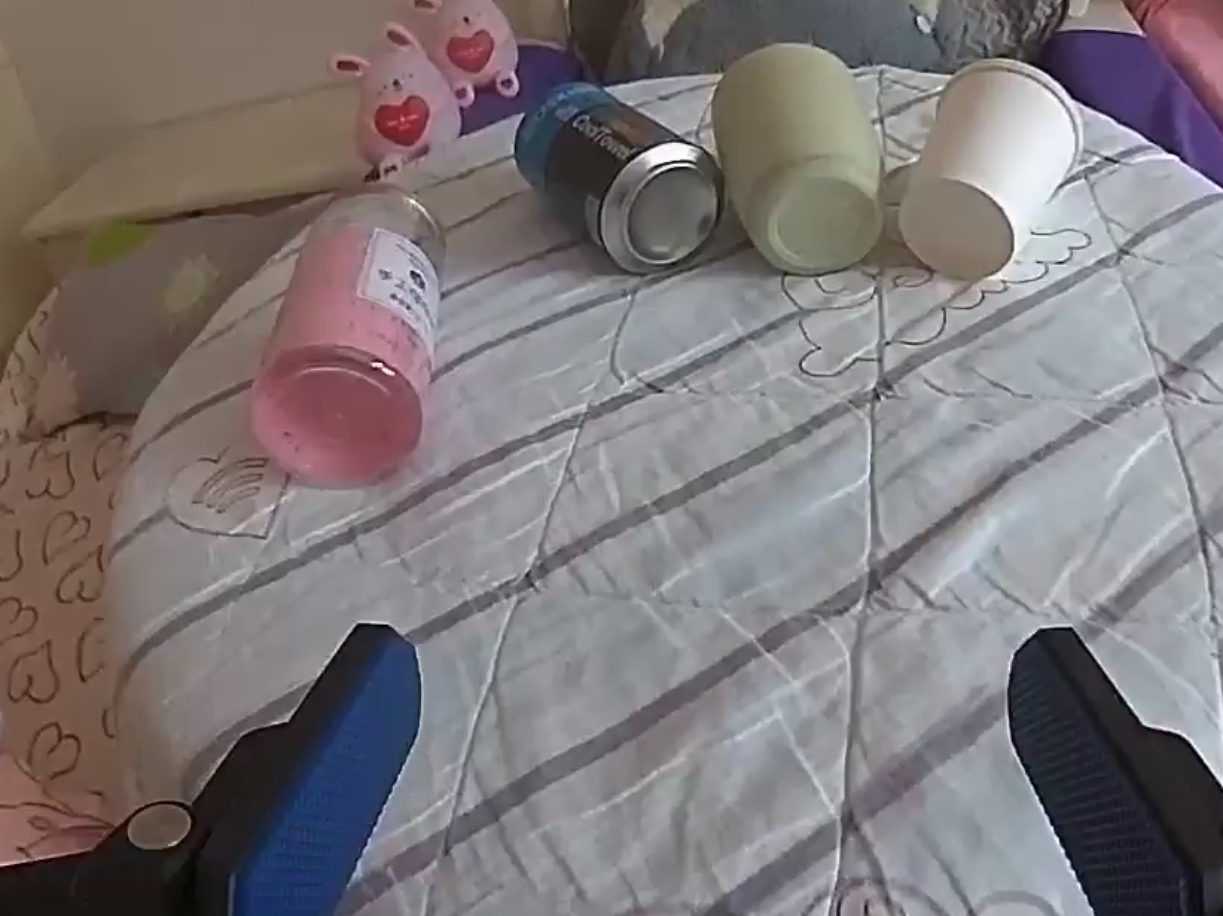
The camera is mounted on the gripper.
Input: I'd like to know the width of the pale green cup at [798, 144]. (in mm)
Output: 70
Input: Tell me the distance between the camera and the striped quilt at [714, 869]. (in mm)
Output: 208
Input: Distance of the white paper cup at [1005, 137] from the lens? (in mm)
Output: 369
